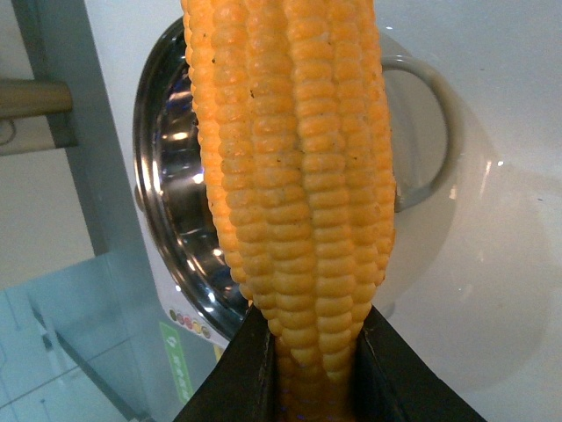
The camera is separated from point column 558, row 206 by 22.7 cm.
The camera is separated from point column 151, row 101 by 28.5 cm.
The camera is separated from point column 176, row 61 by 25.5 cm.
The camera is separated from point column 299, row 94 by 6.7 cm.
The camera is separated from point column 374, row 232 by 7.3 cm.
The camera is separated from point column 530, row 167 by 22.6 cm.
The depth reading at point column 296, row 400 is 7.7 cm.
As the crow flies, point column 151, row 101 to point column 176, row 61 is 4.7 cm.
